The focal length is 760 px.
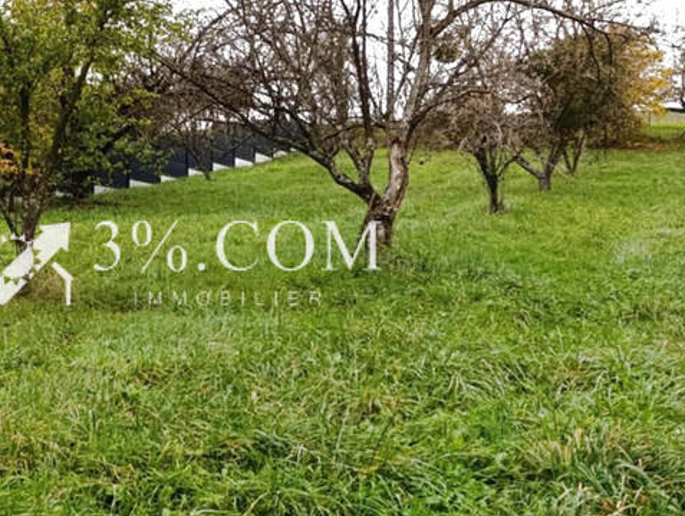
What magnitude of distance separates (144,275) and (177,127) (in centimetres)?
205

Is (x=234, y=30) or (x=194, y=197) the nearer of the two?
(x=234, y=30)

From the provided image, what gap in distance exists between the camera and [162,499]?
3111 millimetres

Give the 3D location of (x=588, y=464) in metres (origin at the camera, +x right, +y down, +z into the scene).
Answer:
(1.06, 0.92, 3.62)

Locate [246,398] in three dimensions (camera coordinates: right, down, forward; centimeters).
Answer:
(-57, 81, 433)

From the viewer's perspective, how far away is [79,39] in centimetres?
656

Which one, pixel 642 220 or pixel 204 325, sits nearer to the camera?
pixel 204 325

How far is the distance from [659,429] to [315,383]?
1810mm

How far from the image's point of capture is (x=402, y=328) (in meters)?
5.99

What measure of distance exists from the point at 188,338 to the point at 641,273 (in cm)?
537

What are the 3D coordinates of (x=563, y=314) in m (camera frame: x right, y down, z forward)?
(1.81, 0.48, 6.87)

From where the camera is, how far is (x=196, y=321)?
20.1 feet

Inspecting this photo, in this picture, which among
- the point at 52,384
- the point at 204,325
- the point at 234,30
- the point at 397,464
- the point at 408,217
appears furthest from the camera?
the point at 408,217

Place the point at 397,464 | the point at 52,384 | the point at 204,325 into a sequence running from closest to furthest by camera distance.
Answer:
the point at 397,464 < the point at 52,384 < the point at 204,325

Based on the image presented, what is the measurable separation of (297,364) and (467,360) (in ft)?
3.63

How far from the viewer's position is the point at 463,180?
21.0 metres

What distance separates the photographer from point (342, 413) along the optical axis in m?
4.23

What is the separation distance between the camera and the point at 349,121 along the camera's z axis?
8528 mm

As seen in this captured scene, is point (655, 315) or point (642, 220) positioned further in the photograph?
point (642, 220)

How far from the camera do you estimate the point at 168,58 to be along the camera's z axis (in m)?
8.06

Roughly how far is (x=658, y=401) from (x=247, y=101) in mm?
4892

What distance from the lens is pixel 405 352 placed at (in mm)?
5428

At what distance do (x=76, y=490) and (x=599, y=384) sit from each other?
318cm
